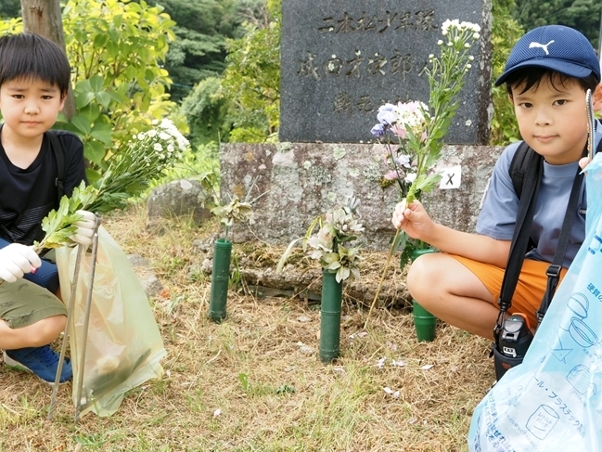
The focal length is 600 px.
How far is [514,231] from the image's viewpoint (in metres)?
1.77

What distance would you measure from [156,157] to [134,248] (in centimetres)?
182

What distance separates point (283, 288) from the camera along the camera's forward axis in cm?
279

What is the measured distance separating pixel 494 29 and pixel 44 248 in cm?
587

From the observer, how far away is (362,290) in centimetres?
259

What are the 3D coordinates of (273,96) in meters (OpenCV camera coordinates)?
(-0.31, -1.42, 6.60)

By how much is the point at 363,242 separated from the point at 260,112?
5575mm

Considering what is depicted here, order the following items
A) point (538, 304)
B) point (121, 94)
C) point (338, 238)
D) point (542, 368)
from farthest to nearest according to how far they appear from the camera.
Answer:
1. point (121, 94)
2. point (338, 238)
3. point (538, 304)
4. point (542, 368)

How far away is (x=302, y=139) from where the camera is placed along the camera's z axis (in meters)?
3.36

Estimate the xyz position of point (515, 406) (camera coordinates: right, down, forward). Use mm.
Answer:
(425, 359, 1214)

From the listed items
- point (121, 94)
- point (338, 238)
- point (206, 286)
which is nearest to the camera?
point (338, 238)

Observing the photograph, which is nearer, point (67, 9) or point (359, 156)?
point (359, 156)

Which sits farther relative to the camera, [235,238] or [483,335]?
[235,238]

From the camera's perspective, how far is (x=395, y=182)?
2.31 m

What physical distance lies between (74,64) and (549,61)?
3.37 m

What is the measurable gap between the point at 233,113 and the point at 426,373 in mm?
9415

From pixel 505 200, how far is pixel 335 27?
1.78 metres

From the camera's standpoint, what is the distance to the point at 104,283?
1871 mm

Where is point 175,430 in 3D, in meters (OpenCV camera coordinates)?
(-0.37, 0.60, 1.78)

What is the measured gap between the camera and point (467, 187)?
2754 mm

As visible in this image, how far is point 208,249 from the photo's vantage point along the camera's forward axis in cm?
314

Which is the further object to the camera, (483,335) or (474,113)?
(474,113)

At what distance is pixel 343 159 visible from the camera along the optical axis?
2.91m
